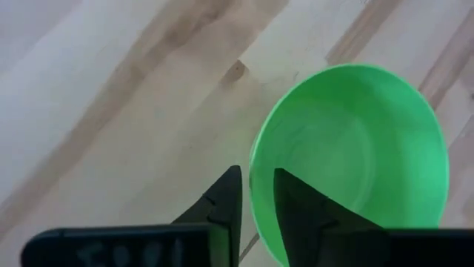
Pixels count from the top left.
The gripper's remaining advance to be level with the green bowl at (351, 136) is 58 millimetres.
The TCP must translate sideways to align with the green bowl, by 67 millimetres to the right.
